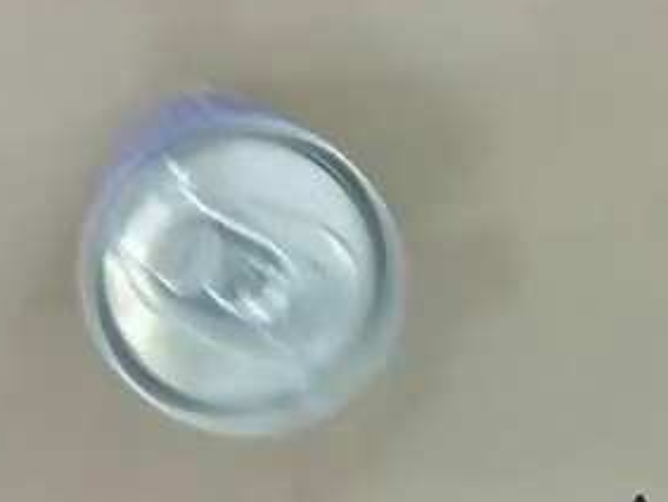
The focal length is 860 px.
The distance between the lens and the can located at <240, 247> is 0.139 m.
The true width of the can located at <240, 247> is 0.056 m.
